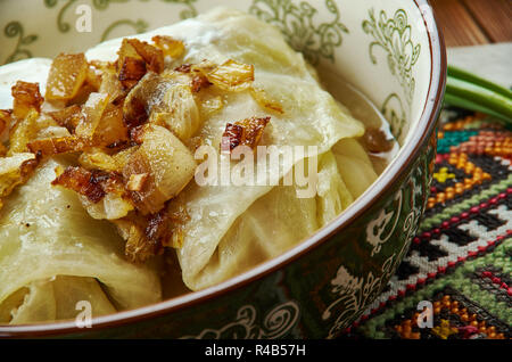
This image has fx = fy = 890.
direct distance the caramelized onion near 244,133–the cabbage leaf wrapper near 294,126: 0.022 m
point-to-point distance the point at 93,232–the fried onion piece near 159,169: 0.029 m
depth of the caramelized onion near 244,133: 0.266 m
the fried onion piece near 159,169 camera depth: 0.255 m
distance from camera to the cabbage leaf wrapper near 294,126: 0.281 m
